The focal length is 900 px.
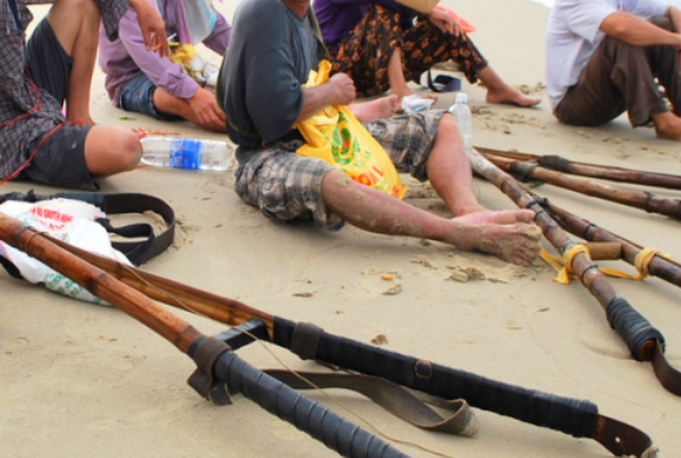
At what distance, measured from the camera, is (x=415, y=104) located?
5.17m

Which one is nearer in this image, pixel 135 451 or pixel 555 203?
pixel 135 451

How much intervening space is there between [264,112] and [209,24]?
226cm

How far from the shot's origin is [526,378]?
2807 millimetres

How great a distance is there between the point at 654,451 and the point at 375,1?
3794 mm

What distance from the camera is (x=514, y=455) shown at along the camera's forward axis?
93.6 inches

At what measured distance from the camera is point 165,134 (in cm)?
512

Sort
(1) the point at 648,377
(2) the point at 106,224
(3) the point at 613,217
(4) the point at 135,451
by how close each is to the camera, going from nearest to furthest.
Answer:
1. (4) the point at 135,451
2. (1) the point at 648,377
3. (2) the point at 106,224
4. (3) the point at 613,217

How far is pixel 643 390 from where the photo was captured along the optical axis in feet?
9.04

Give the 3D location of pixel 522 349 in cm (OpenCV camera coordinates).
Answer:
(58, 38, 299)

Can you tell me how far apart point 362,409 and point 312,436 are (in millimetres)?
435

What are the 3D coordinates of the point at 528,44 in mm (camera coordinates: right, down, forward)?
(1728, -1710, 8286)

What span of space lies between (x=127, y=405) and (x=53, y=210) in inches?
43.1

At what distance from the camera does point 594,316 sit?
323cm

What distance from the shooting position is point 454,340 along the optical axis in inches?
118

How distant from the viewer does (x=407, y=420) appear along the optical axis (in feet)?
8.07

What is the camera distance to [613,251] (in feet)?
11.6

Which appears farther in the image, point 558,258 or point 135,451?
point 558,258

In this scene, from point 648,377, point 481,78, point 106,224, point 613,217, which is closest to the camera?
point 648,377

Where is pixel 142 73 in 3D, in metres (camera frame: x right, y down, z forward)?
(-1.28, -1.00, 5.64)

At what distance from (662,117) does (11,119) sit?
386 cm

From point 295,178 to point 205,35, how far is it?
240 centimetres

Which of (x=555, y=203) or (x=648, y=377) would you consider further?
(x=555, y=203)
